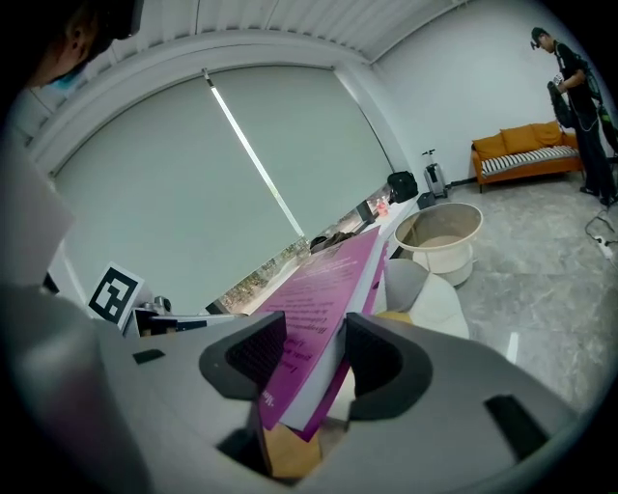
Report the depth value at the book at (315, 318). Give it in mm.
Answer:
113 millimetres.
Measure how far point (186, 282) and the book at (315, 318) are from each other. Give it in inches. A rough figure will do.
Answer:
41 inches.
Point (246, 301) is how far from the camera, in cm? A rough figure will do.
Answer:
110 centimetres.
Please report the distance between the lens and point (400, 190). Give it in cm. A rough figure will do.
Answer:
158 centimetres.
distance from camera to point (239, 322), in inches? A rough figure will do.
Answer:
3 inches.
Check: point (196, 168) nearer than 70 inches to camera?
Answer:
Yes.
